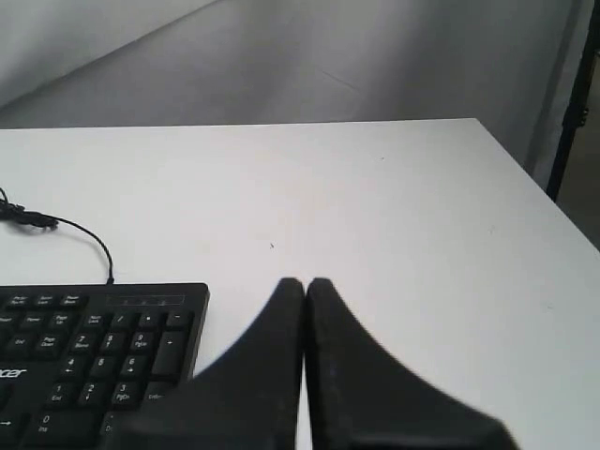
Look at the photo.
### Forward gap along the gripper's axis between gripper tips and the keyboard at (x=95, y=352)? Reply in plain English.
Roughly 15.3 cm.

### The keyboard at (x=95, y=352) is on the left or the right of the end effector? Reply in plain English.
Looks like left.

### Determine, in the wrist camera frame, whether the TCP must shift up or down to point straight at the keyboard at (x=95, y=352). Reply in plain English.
It's down.

